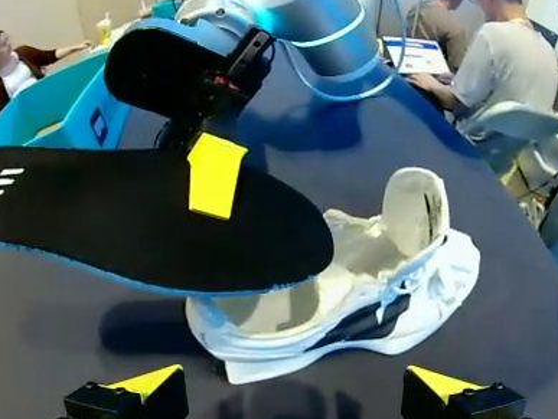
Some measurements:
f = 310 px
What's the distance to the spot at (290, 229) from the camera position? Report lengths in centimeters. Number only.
17.2
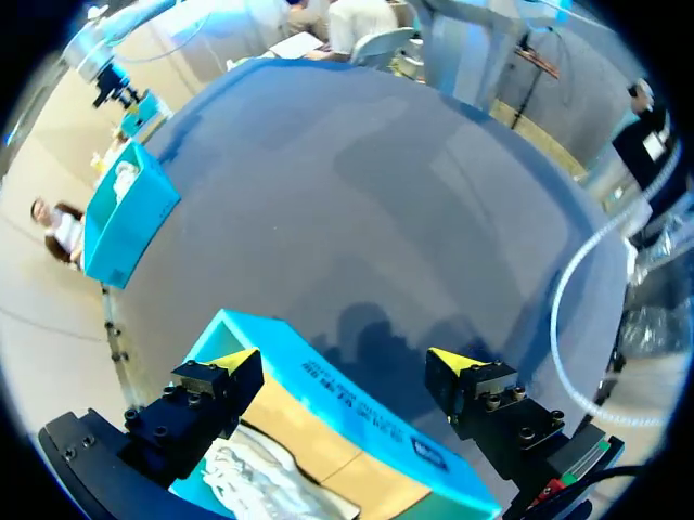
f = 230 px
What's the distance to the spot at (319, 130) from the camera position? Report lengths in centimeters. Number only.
42.8
